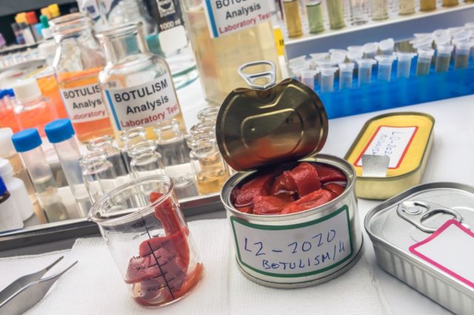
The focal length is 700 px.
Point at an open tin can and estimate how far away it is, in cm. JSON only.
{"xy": [274, 148], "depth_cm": 42.9}
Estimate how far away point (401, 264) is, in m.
0.380
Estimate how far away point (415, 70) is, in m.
0.579
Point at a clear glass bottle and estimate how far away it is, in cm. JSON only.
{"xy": [80, 75], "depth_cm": 60.2}
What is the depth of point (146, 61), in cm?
56.0
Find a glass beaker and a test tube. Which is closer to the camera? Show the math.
Glass beaker: pixel (149, 240), depth ≈ 40.3 cm
Test tube: pixel (69, 160), depth ≈ 56.3 cm
Comparison: 40.3 < 56.3
Answer: glass beaker
